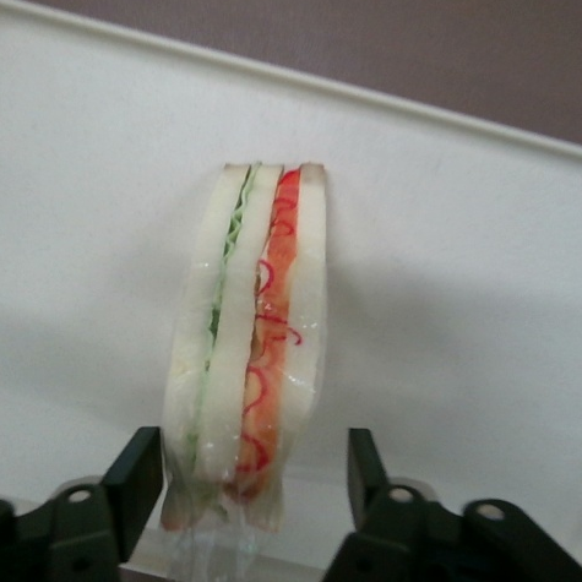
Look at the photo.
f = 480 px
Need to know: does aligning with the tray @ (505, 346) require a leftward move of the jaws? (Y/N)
N

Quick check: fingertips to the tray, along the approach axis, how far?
7.2 centimeters

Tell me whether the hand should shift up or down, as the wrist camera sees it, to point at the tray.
Up

